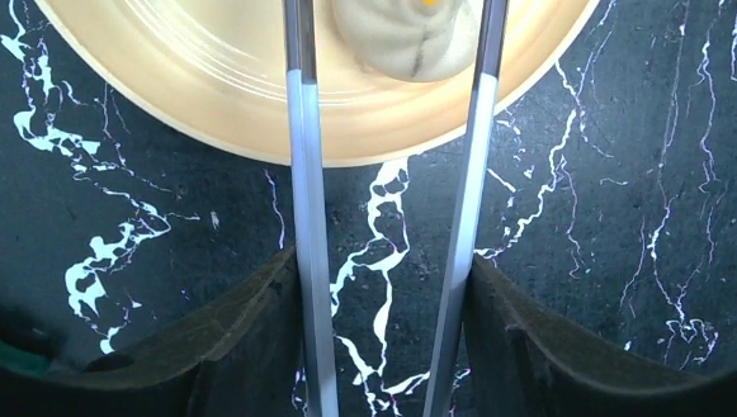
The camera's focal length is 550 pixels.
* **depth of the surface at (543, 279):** 26.0 centimeters.
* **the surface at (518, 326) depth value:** 9.1 centimeters.
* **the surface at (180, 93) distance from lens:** 19.8 centimeters.
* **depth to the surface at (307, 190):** 13.0 centimeters.
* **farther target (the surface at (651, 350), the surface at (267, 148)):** The surface at (651, 350).
